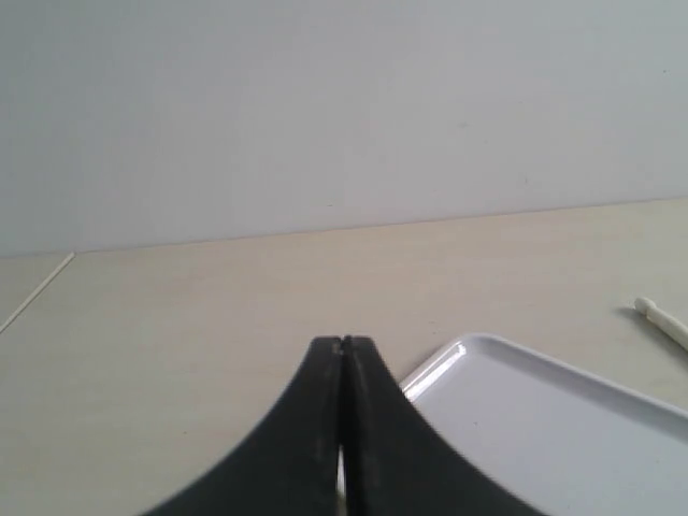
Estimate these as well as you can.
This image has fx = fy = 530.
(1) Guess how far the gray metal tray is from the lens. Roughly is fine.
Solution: ~0.36 m
